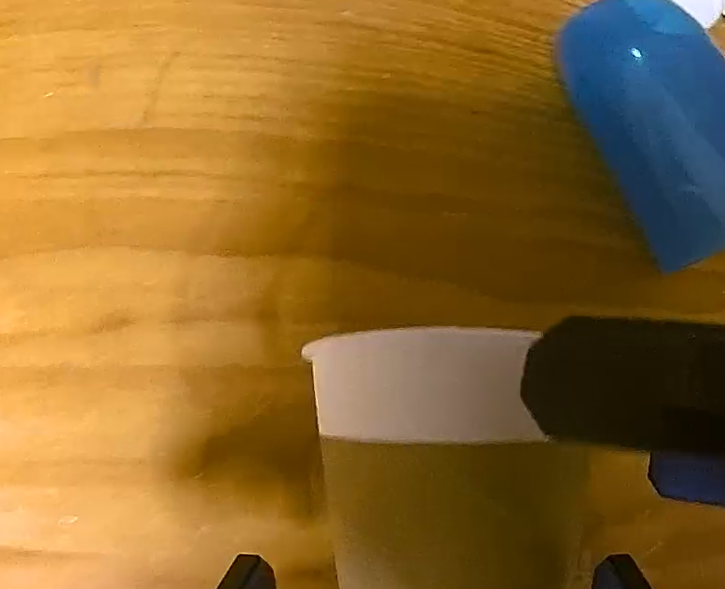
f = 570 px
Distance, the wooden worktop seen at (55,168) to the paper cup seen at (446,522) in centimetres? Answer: Approximately 15.1 centimetres.
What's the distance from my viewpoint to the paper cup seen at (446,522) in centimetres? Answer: Approximately 9.6 centimetres.
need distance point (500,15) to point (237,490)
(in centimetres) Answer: Approximately 20.7 centimetres.
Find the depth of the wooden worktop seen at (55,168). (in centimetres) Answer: Approximately 15.7 centimetres.
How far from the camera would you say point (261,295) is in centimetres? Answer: Approximately 16.0 centimetres.
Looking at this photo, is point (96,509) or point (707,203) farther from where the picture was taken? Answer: Point (707,203).
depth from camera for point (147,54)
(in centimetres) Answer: Approximately 17.6 centimetres.
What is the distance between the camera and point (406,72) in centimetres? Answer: Approximately 19.6 centimetres.
